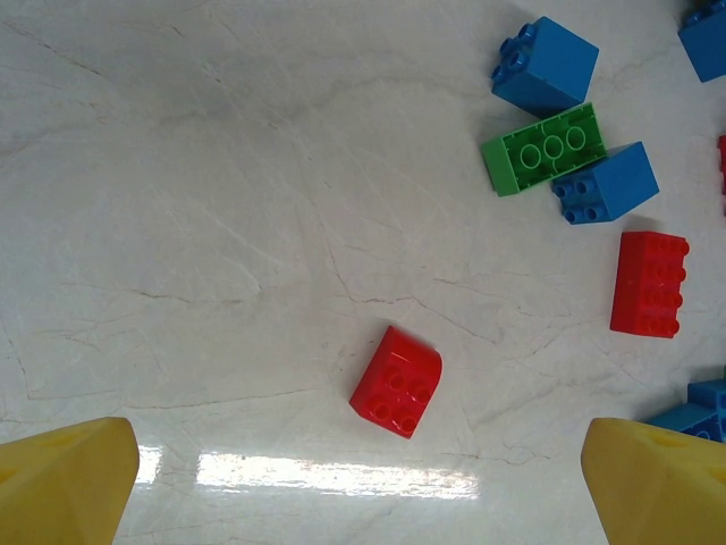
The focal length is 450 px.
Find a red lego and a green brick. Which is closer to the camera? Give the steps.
Red lego: pixel (391, 396), depth ≈ 22.1 cm
Green brick: pixel (556, 147), depth ≈ 24.5 cm
Compare the depths: 22.1 < 24.5
Closer: red lego
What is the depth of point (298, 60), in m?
0.22
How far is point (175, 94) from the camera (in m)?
0.21
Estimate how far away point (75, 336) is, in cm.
19.9
